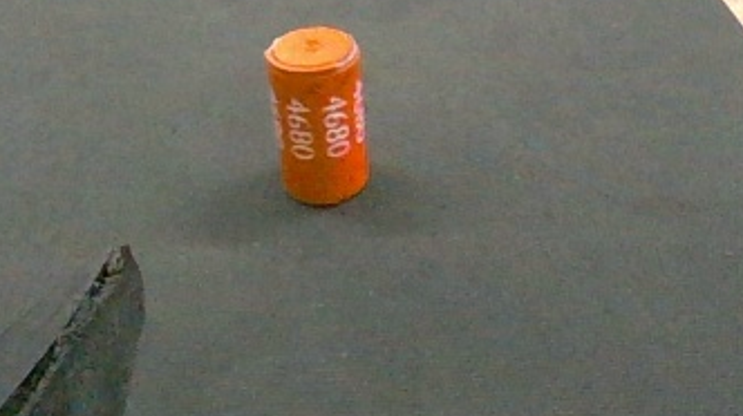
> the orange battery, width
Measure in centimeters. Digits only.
4.1
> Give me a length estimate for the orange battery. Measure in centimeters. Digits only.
8.7
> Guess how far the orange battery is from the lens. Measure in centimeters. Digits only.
40.6
